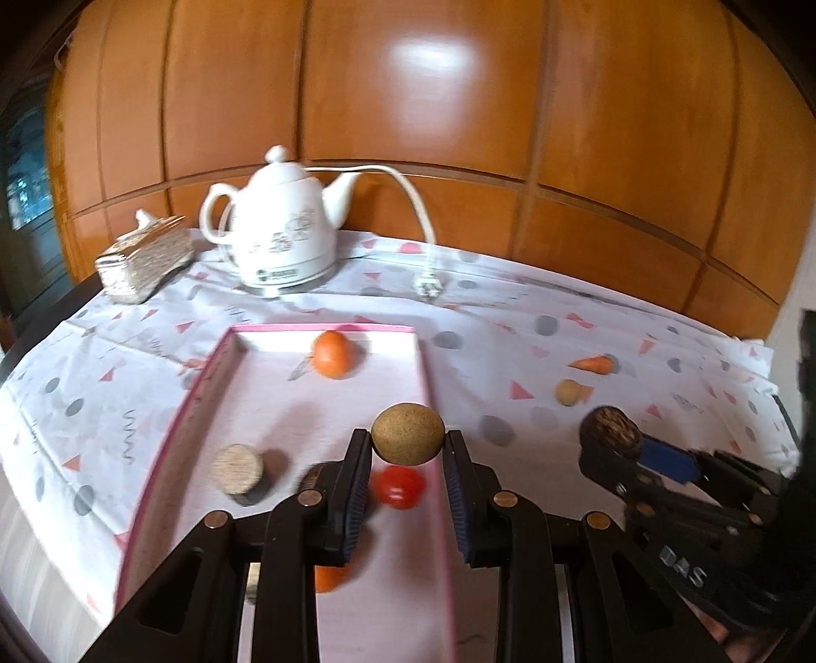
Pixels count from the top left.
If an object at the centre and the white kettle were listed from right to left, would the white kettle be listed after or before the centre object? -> after
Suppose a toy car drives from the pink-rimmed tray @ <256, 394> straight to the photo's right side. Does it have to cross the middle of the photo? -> yes
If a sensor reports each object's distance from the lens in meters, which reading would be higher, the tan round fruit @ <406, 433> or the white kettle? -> the white kettle
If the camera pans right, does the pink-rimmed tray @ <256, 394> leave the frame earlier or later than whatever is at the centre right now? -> earlier
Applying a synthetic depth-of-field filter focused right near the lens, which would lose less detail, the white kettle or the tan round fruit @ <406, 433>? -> the tan round fruit
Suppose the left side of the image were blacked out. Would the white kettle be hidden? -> yes
